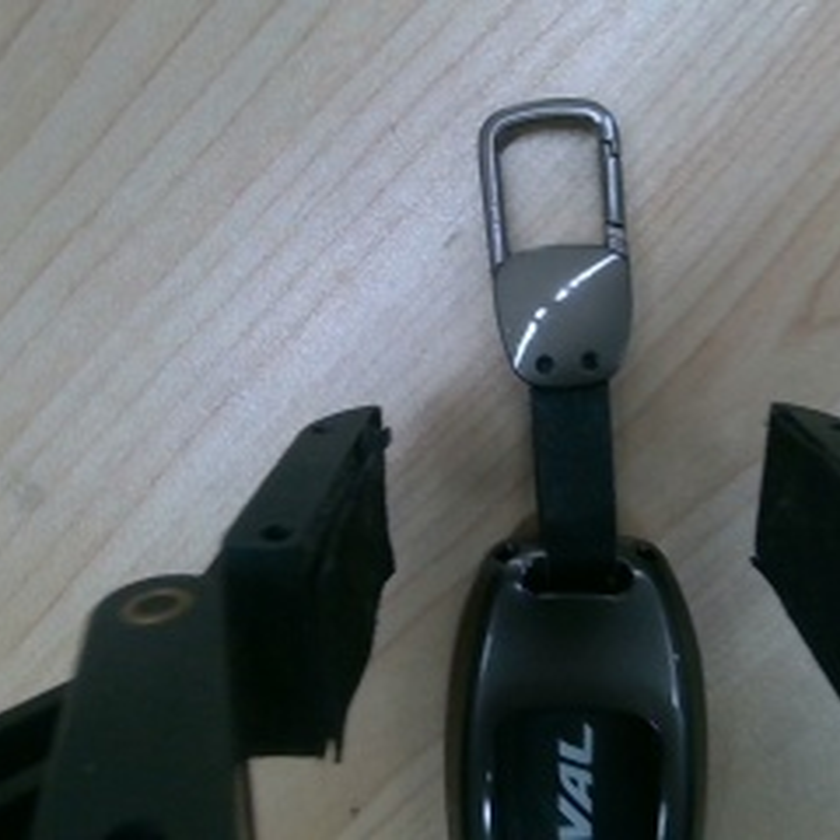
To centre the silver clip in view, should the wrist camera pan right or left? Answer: right
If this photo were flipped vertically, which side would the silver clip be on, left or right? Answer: right
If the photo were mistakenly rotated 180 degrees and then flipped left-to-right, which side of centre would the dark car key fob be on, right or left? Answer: right
